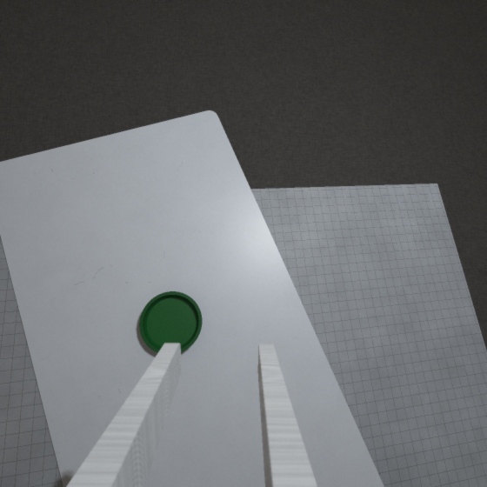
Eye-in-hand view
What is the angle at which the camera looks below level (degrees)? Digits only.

72

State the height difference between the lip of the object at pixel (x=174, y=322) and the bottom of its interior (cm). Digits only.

1

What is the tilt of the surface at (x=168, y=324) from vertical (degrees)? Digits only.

90

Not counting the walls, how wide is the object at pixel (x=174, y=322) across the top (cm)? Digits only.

6

